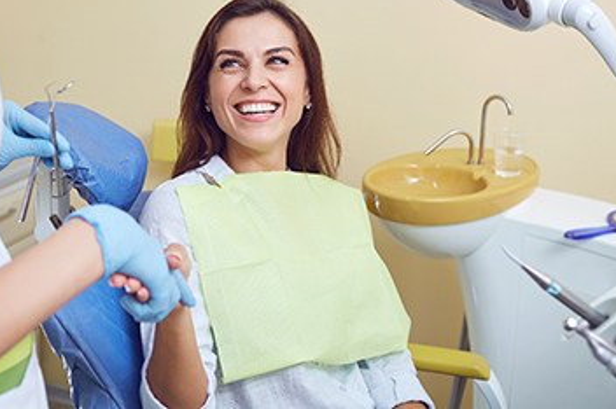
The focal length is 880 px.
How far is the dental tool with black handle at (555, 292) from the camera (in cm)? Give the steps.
Edges: (503, 251), (607, 320)
Physical span ≈ 11.2 cm
Apparent span = sqrt((607 - 503)^2 + (320 - 251)^2) = 125 px
Depth = focal length * physical span / apparent span = 880 * 11.2 / 125 = 78.8 cm
